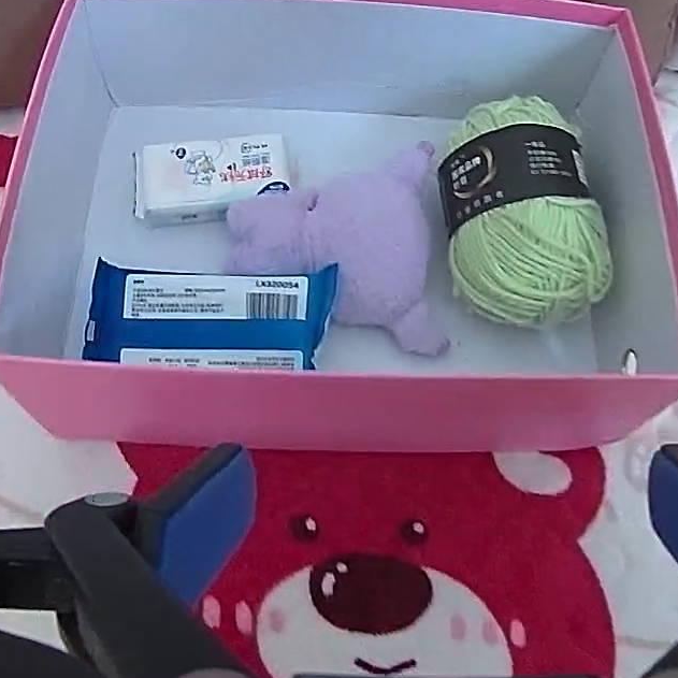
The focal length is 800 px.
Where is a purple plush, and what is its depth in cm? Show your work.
Pixel: (368, 221)
Edge pixels: (226, 264), (430, 248)
Apparent span = sqrt((430 - 226)^2 + (264 - 248)^2) = 205 px
Real span: about 10.0 cm
Depth = focal length * real span / apparent span = 800 * 10.0 / 205 = 39.0 cm
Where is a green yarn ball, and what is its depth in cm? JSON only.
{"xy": [534, 260], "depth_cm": 36.2}
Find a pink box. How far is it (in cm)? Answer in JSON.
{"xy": [349, 66], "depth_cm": 42.3}
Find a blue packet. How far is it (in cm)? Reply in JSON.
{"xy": [146, 318], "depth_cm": 36.0}
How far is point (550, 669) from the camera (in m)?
0.336
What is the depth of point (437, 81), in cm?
43.8
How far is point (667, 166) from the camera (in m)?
0.350
